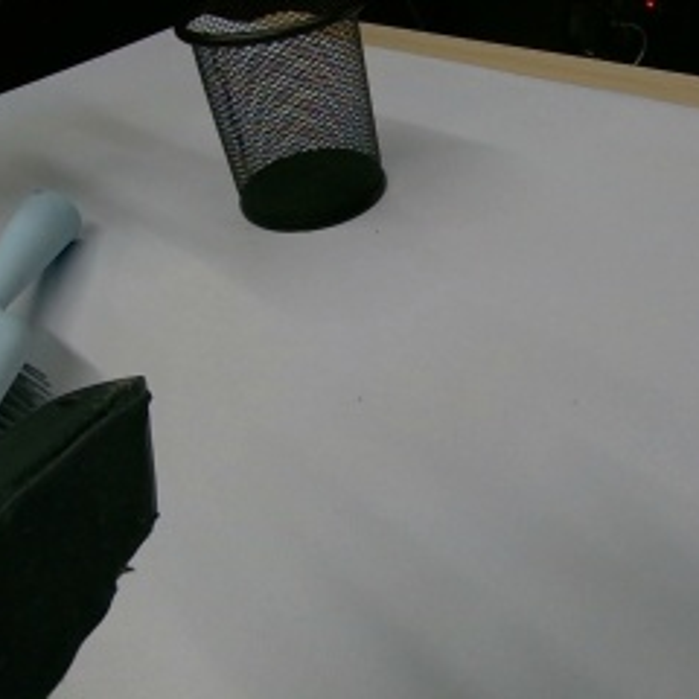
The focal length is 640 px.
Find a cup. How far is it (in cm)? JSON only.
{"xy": [278, 48], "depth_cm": 27.0}
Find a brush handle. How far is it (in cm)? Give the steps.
Pixel: (45, 225)
Opposite edges: (1, 241), (36, 276)
Span in pixels = sqrt((36 - 1)**2 + (276 - 241)**2) = 49 px
Physical span ~ 2.3 cm
Depth = focal length * physical span / span in pixels = 640 * 2.3 / 49 = 30.0 cm
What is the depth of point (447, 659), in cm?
16.6
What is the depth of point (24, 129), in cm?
49.7
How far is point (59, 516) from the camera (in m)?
0.064
